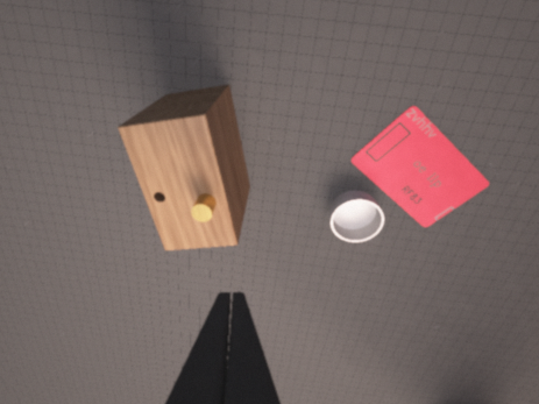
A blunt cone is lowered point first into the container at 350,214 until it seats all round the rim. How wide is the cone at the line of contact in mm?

35 millimetres

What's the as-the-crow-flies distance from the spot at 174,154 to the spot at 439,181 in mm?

186 millimetres

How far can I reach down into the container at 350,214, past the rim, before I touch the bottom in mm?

13 millimetres

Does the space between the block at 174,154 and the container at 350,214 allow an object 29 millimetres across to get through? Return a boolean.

true

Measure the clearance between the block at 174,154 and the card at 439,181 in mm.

76 millimetres

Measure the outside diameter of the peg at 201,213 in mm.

11 millimetres

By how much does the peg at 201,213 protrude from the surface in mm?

11 millimetres

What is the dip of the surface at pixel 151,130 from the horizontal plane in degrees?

0 degrees

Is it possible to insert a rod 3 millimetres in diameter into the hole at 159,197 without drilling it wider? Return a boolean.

true

